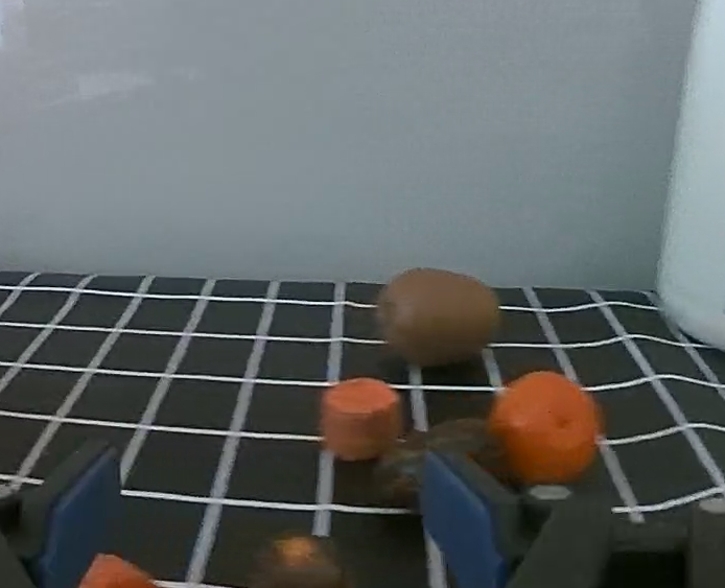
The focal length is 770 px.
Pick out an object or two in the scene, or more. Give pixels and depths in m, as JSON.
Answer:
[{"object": "cloth", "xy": [694, 437], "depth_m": 0.309}, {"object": "brown oval kiwi", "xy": [439, 316], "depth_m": 0.358}]

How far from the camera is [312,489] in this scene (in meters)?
0.28

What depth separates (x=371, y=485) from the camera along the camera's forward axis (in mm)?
288

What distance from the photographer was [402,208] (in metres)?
0.49

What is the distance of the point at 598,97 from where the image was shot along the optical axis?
1.518 ft

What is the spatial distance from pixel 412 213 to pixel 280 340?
0.14 metres

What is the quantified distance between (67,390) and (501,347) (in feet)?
0.71

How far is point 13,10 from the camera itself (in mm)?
450

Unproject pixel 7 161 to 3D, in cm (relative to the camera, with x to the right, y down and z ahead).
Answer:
(-23.8, -9.0, 48.4)

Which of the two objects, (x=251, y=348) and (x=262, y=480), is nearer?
(x=262, y=480)

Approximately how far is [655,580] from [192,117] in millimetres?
436

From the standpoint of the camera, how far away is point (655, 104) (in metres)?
0.46

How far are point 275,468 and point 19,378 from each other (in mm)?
141

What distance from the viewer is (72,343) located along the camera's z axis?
385 mm

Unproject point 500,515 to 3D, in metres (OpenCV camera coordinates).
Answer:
(0.019, 0.029, 0.099)

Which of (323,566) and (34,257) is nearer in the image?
(323,566)

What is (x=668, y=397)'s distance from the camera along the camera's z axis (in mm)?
342

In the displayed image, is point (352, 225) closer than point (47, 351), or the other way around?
point (47, 351)
